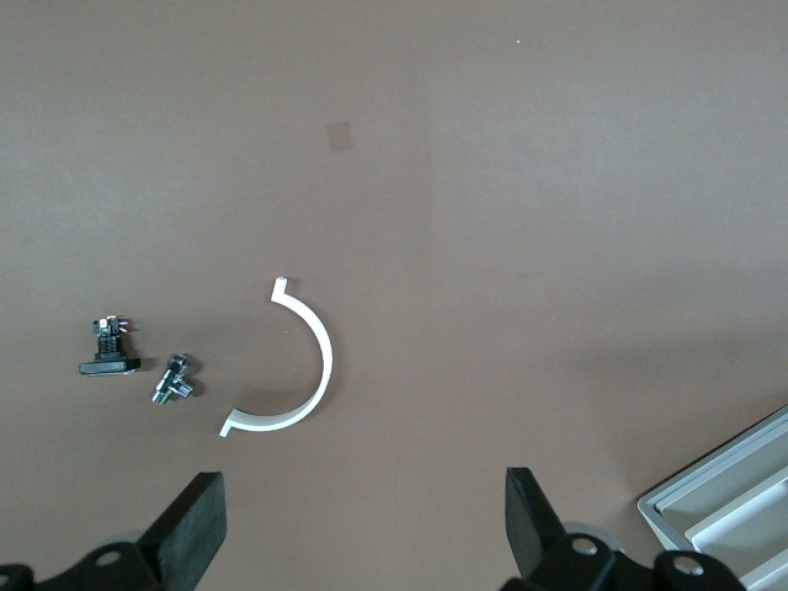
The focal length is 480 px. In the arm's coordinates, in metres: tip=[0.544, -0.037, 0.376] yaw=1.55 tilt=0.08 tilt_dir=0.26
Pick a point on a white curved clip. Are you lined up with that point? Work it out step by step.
White curved clip: pixel (324, 369)
Spot straight below the gripper: (381, 301)
Offset right in the picture ≈ -0.066 m
Offset up in the picture ≈ -0.074 m
Picture right, in the arm's axes = (cos(yaw), sin(yaw)) = (cos(1.55), sin(1.55)) = (0.021, 1.000)
Picture up, in the arm's axes = (-sin(yaw), cos(yaw)) = (-1.000, 0.021)
Move = offset right × picture right + offset up × picture up = -0.066 × (0.021, 1.000) + (-0.074) × (-1.000, 0.021) = (0.073, -0.068) m
New position = tip + move = (0.544, -0.037) + (0.073, -0.068) = (0.617, -0.105) m
Length of the move = √(0.073² + (-0.068)²) = 0.100 m
Lined up (within 0.02 m)? 0.100 ≥ 0.02, so no
